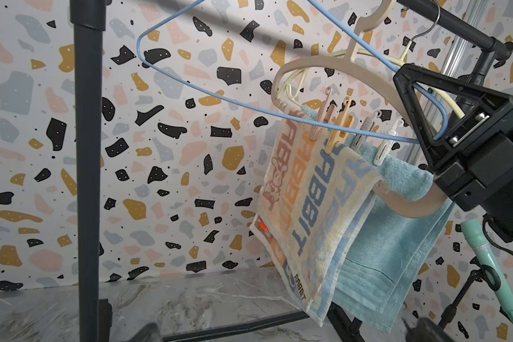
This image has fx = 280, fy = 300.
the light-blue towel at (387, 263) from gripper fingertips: 32.5 cm.
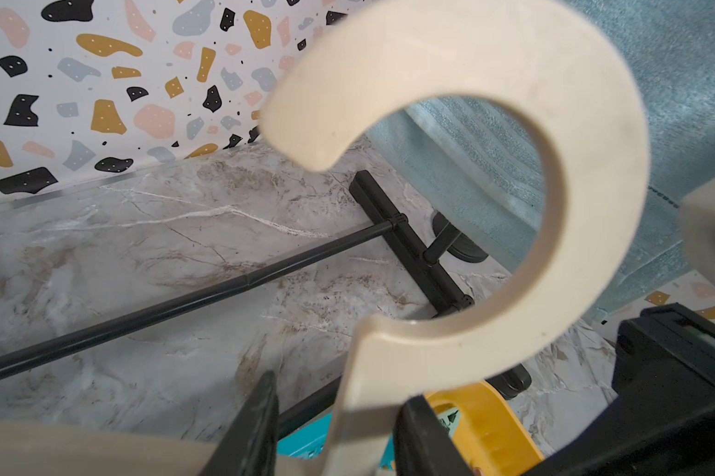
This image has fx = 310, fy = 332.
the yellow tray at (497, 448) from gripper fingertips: 36.9 cm.
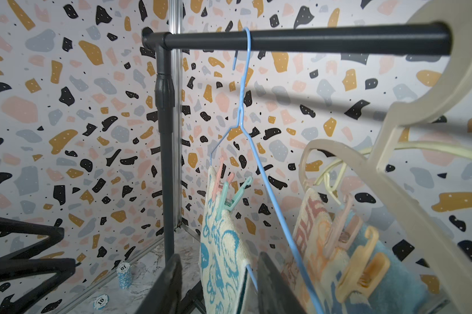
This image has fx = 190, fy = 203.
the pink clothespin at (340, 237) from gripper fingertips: 18.2 cm.
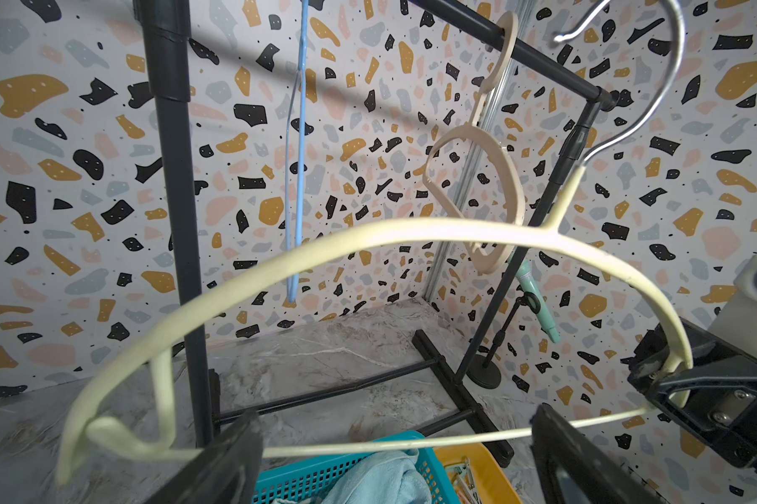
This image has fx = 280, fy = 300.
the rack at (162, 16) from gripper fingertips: 28.8 cm.
